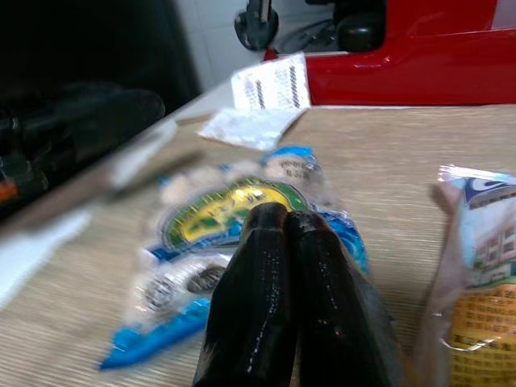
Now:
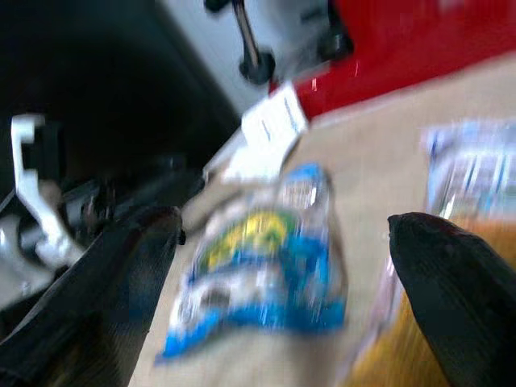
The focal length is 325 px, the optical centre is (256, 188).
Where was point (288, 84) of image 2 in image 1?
[298, 53]
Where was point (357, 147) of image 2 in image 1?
[373, 146]
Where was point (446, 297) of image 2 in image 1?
on the gripper
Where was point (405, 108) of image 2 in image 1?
[424, 122]
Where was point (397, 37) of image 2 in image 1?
[437, 47]
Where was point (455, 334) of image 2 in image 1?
on the gripper
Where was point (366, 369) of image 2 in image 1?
out of view
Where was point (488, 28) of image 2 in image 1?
out of view
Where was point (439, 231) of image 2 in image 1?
on the gripper
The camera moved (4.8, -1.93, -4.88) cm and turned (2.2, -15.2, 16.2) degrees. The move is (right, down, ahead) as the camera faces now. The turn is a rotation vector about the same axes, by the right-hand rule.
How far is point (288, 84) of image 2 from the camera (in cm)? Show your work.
Same point in image 1: (298, 53)
Lens distortion: small
Without the rotation = (298, 53) rotated by (-2.2, 15.2, -16.2) degrees = (348, 41)
Shift in x = 348 - 288 = 60 px
Pixels from centre = 348 - 256 = 92 px
Depth = (focal length * move right - pixels from centre * move ahead) / shift = (325 * 4.8 - 92 * (-4.88)) / 60 = (1560 - (-448.96)) / 60 = 2008.96 / 60 = 33.5 cm
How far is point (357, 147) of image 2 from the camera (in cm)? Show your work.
Same point in image 1: (373, 146)
Lens distortion: small
Without the rotation = (373, 146) rotated by (-2.2, 15.2, -16.2) degrees = (463, 105)
Shift in x = 463 - 357 = 106 px
Pixels from centre = 463 - 256 = 207 px
Depth = (focal length * move right - pixels from centre * move ahead) / shift = (325 * 4.8 - 207 * (-4.88)) / 106 = (1560 - (-1010.16)) / 106 = 2570.16 / 106 = 24.2 cm
